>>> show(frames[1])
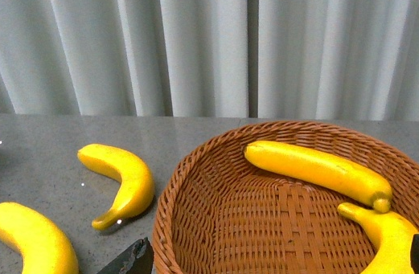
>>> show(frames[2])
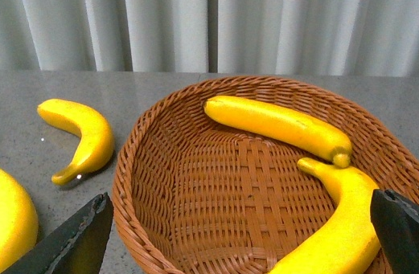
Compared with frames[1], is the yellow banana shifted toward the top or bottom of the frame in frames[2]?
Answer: top
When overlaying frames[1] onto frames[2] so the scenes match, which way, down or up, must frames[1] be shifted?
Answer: up
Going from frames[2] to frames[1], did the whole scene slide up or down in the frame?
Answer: down
